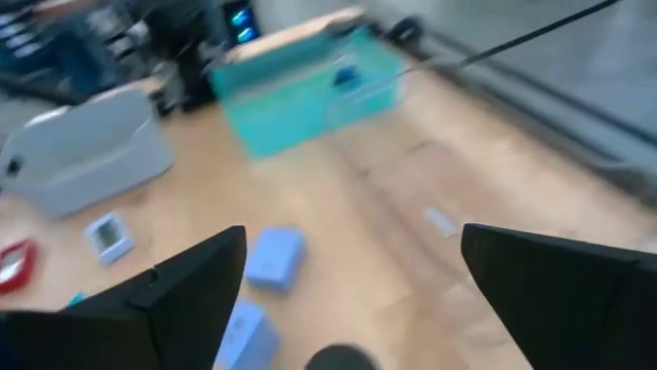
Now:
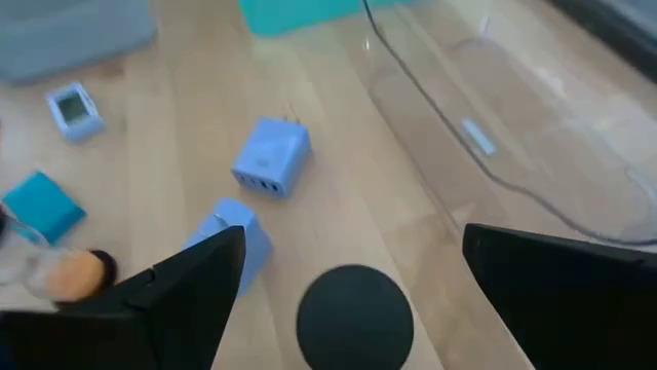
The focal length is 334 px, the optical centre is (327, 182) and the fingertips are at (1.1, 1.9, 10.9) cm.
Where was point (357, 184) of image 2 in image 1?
[346, 275]
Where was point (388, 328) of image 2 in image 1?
out of view
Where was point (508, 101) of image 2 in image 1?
[461, 189]
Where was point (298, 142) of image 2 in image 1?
[294, 246]
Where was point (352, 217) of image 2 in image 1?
[344, 303]
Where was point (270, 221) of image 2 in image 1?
[276, 316]
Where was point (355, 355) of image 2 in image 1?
out of view
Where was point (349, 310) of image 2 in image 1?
out of view
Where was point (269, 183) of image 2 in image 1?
[274, 283]
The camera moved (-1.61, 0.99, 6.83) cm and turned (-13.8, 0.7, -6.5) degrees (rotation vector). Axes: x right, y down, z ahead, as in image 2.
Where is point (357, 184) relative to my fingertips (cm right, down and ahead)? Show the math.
In image 1: (346, 275)
Lens distortion: small
Corrected for the turn = (346, 275) rotated by (13.8, -0.7, 6.5) degrees = (335, 194)
Parallax in x = 335 - 357 = -22 px
Pixels from centre = 335 - 327 = 8 px
Depth = (focal length · move right - pixels from centre · move ahead) / parallax = (334 · (-1.61) - 8 · 6.83) / (-22) = (-537.74 - 54.64) / (-22) = -592.38 / (-22) = 26.9 cm
Right of the camera = (x - centre x) · depth / focal length = (357 - 327) · 26.9 / 334 = 2.4 cm
Down from the camera = (y - centre y) · depth / focal length = (184 - 182) · 26.9 / 334 = 0.2 cm
Offset = (right, down, depth) - fingertips = (2.4, 0.2, 26.9) - (1.1, 1.9, 10.9) = (1.3, -1.7, 16.0) cm
Between the fingers? no
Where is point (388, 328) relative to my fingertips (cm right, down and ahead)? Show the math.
In image 1: out of view, so can't triangulate
Estimated depth ≈ 12.9 cm
Right of the camera = (x - centre x) · depth / focal length = (388 - 327) · 12.9 / 334 = 2.4 cm
Down from the camera = (y - centre y) · depth / focal length = (328 - 182) · 12.9 / 334 = 5.6 cm
Offset = (right, down, depth) - fingertips = (2.4, 5.6, 12.9) - (1.1, 1.9, 10.9) = (1.3, 3.7, 2.0) cm
Between the fingers? no
